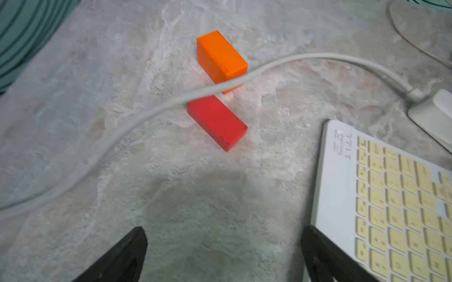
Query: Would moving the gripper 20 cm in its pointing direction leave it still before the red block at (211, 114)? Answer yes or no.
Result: No.
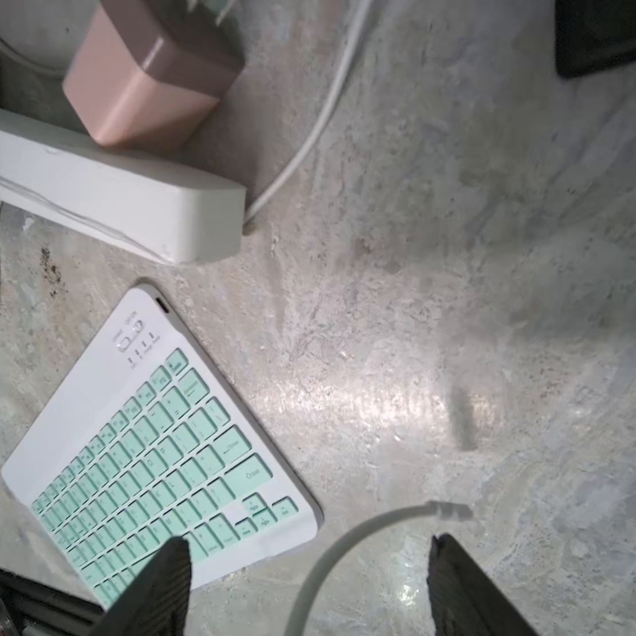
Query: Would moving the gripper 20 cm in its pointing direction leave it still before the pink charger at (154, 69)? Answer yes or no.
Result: No.
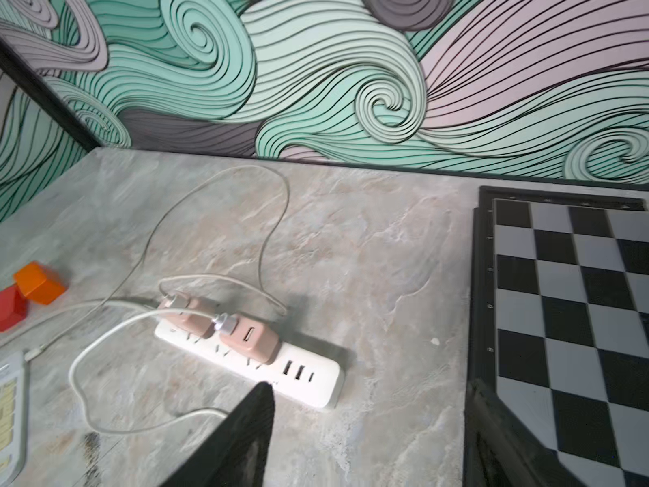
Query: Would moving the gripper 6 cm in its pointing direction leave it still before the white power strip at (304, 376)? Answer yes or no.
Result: Yes.
